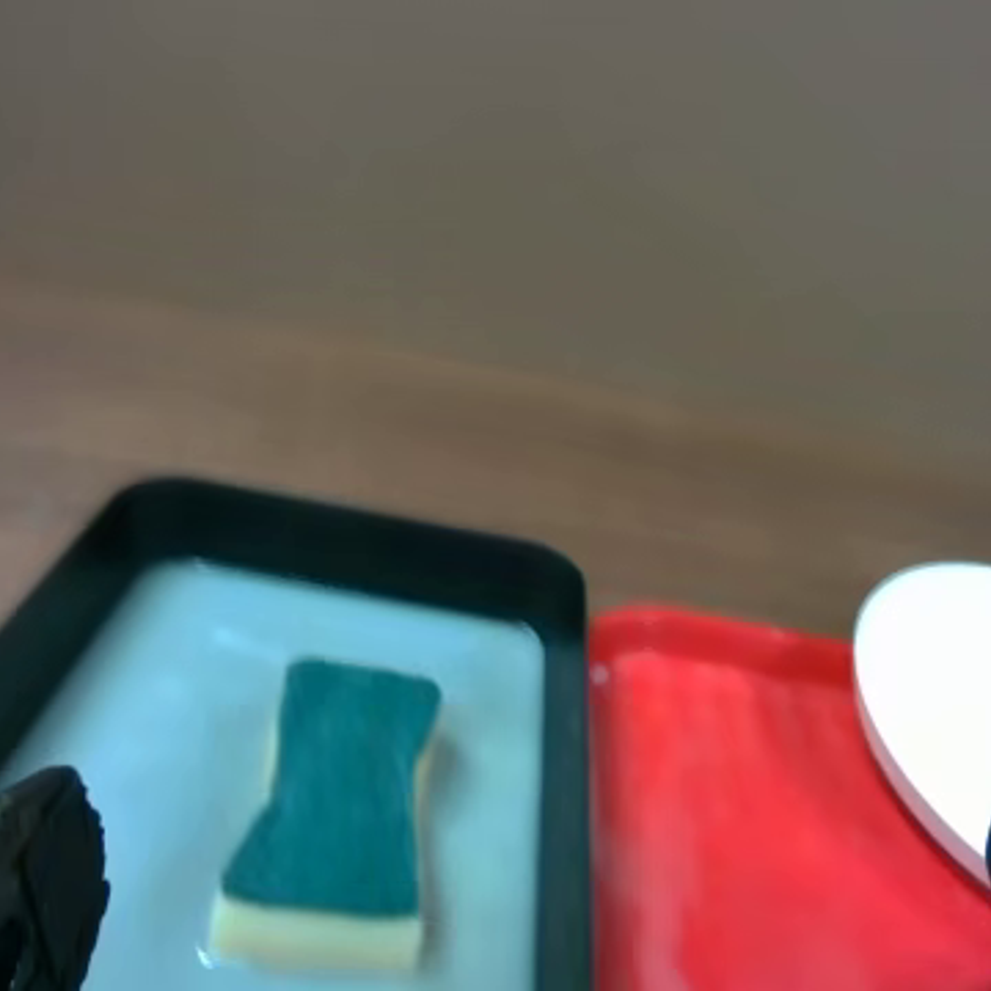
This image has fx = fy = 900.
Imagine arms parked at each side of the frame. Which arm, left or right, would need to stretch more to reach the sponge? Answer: Right.
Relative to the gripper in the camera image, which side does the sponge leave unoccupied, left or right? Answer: Right.
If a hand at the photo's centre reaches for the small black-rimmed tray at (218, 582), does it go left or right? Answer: Left.
